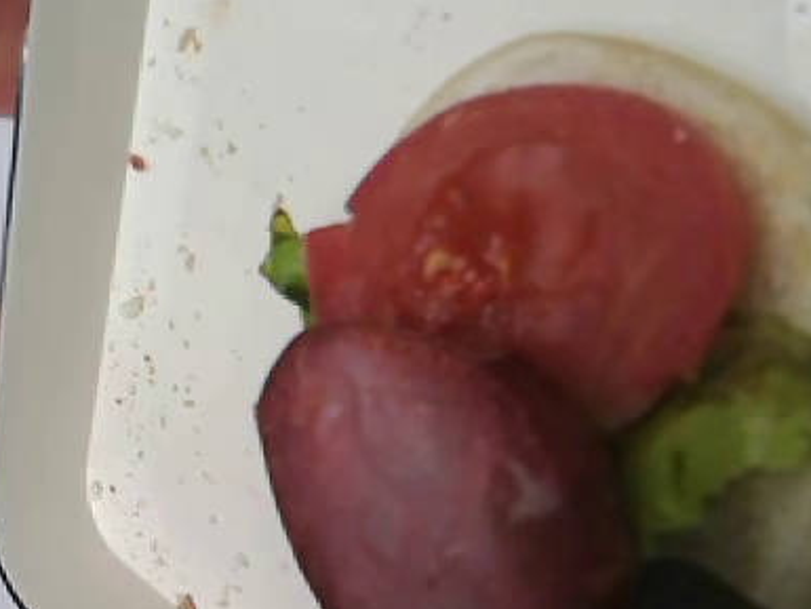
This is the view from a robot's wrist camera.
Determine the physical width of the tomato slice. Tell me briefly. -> Looks like 3.4 cm.
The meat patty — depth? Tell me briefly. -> Depth: 13.0 cm.
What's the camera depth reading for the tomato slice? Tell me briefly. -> Approximately 13.0 cm.
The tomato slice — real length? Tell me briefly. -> About 4.9 cm.
